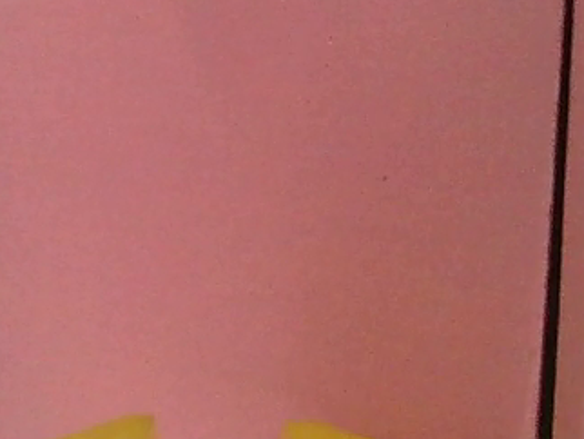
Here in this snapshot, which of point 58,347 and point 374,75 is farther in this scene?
point 58,347

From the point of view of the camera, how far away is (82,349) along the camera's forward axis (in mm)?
127

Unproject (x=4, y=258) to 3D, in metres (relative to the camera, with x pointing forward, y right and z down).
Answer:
(0.132, -0.055, 0.008)

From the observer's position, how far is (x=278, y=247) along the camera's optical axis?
10.8 centimetres

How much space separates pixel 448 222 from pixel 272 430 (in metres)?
0.043

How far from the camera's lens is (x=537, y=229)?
94mm

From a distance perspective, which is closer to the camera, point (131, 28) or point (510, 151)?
point (510, 151)

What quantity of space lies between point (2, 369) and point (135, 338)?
1.33 inches

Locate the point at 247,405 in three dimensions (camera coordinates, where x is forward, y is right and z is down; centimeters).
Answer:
(11.4, -0.7, 2.9)

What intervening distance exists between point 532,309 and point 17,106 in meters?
0.093

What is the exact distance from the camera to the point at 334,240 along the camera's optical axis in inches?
4.10

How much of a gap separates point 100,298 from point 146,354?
0.50 inches

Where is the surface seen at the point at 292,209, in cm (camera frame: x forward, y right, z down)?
(10.7, 0.0, -0.2)

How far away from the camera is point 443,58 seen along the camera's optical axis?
0.311 feet

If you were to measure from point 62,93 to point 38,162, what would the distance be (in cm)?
1.4

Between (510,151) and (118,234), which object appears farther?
(118,234)

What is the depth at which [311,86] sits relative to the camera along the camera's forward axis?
10.3cm

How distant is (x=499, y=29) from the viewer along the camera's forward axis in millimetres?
92

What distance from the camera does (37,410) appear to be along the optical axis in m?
0.134

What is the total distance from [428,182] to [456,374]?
0.026 meters

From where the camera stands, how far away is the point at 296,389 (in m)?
0.110
